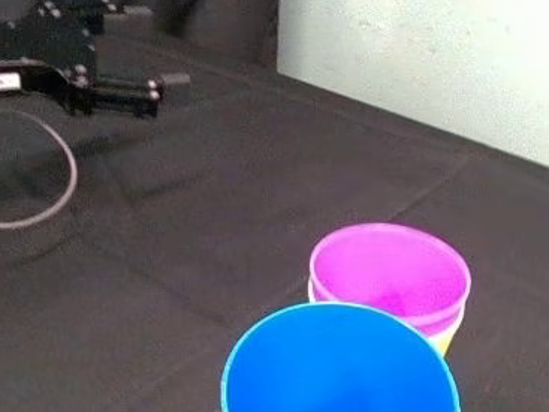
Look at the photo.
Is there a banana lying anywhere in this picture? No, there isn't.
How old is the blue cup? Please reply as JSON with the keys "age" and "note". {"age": null, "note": "The photo can't show how old the cup is."}
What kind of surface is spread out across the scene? A dark cloth-like surface.
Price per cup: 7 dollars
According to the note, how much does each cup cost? Each cup costs 7 dollars.
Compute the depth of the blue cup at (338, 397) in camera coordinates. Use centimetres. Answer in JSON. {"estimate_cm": 17.5}
